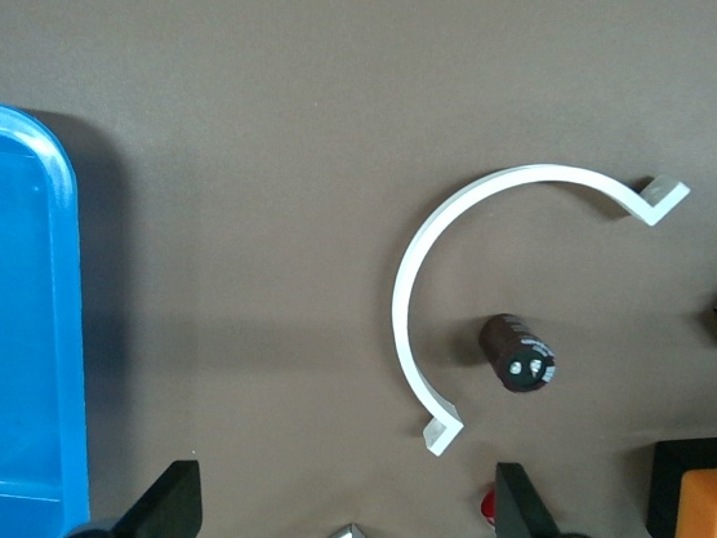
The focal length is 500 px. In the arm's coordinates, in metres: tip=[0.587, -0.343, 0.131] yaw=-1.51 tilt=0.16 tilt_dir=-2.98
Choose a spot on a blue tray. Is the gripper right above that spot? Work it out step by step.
Blue tray: pixel (23, 419)
Spot straight below the gripper: (358, 349)
Offset right in the image ≈ -0.209 m
Offset up in the image ≈ -0.040 m
Image right, in the arm's axes = (cos(yaw), sin(yaw)) = (cos(-1.51), sin(-1.51)) = (0.061, -0.998)
Image up, in the arm's axes = (-sin(yaw), cos(yaw)) = (0.998, 0.061)
Move = offset right × image right + offset up × image up = -0.209 × (0.061, -0.998) + (-0.040) × (0.998, 0.061) = (-0.053, 0.206) m
Target = tip + move = (0.587, -0.343) + (-0.053, 0.206) = (0.534, -0.137) m
Length of the move = √((-0.053)² + 0.206²) = 0.213 m
Lined up (within 0.02 m)? 0.213 ≥ 0.02, so no
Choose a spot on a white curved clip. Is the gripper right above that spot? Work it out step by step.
White curved clip: pixel (649, 205)
Spot straight below the gripper: (358, 349)
Offset right in the image ≈ 0.152 m
Offset up in the image ≈ 0.084 m
Image right, in the arm's axes = (cos(yaw), sin(yaw)) = (cos(-1.51), sin(-1.51)) = (0.061, -0.998)
Image up, in the arm's axes = (-sin(yaw), cos(yaw)) = (0.998, 0.061)
Move = offset right × image right + offset up × image up = 0.152 × (0.061, -0.998) + 0.084 × (0.998, 0.061) = (0.093, -0.147) m
Target = tip + move = (0.587, -0.343) + (0.093, -0.147) = (0.680, -0.490) m
Length of the move = √(0.093² + (-0.147)²) = 0.174 m
Lined up (within 0.02 m)? 0.174 ≥ 0.02, so no
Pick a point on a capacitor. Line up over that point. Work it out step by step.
Capacitor: pixel (520, 358)
Spot straight below the gripper: (358, 349)
Offset right in the image ≈ 0.084 m
Offset up in the image ≈ 0.010 m
Image right, in the arm's axes = (cos(yaw), sin(yaw)) = (cos(-1.51), sin(-1.51)) = (0.061, -0.998)
Image up, in the arm's axes = (-sin(yaw), cos(yaw)) = (0.998, 0.061)
Move = offset right × image right + offset up × image up = 0.084 × (0.061, -0.998) + 0.010 × (0.998, 0.061) = (0.015, -0.083) m
Target = tip + move = (0.587, -0.343) + (0.015, -0.083) = (0.602, -0.426) m
Length of the move = √(0.015² + (-0.083)²) = 0.084 m
Lined up before the move (within 0.02 m)? 0.084 ≥ 0.02, so no
